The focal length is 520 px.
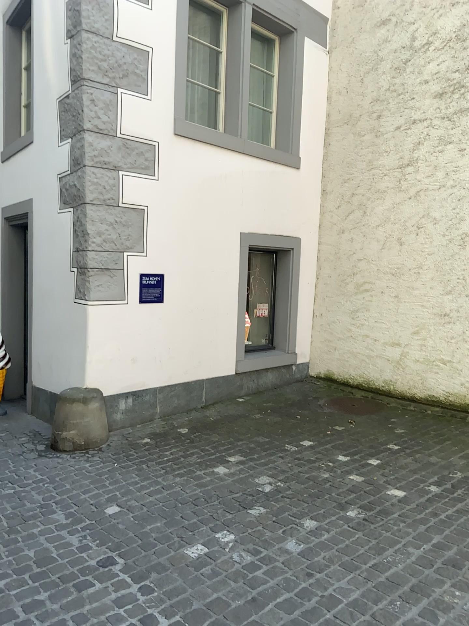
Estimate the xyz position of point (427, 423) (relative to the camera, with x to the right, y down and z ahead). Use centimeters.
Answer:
(181, 105, 493)

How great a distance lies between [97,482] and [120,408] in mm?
1410

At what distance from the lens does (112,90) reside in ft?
14.7

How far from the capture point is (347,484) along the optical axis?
11.4ft

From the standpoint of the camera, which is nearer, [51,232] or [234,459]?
[234,459]

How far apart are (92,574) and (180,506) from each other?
0.78 metres

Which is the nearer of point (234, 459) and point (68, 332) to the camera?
point (234, 459)

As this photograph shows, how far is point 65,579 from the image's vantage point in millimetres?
2467

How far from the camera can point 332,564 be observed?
252cm

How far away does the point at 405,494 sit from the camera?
3.31 m

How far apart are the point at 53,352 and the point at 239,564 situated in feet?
10.2

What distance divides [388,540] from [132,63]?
4.23 meters

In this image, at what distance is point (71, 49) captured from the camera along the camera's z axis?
4262 mm

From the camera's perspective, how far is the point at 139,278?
482 centimetres

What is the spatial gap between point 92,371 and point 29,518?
1598mm

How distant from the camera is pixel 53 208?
4.85m

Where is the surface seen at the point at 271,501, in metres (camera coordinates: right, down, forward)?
(0.22, 1.17, 3.23)

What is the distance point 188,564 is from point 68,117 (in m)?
3.60

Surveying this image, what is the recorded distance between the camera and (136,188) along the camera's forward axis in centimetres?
475

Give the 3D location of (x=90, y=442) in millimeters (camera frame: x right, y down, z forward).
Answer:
(-1191, 1078, 4289)
